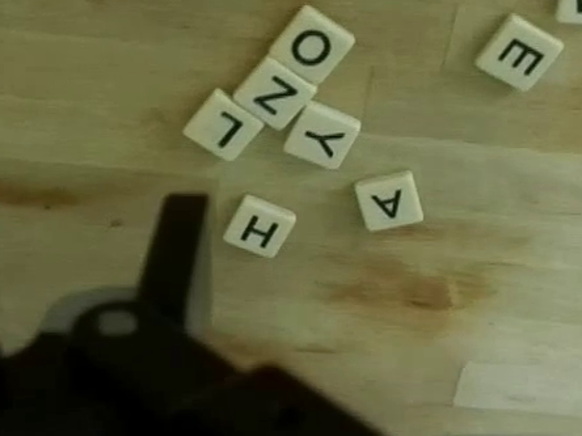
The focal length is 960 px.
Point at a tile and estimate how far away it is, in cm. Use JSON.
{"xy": [518, 56], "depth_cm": 27.8}
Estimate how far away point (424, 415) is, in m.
0.36
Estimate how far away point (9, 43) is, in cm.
28.4
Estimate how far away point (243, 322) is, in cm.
34.0
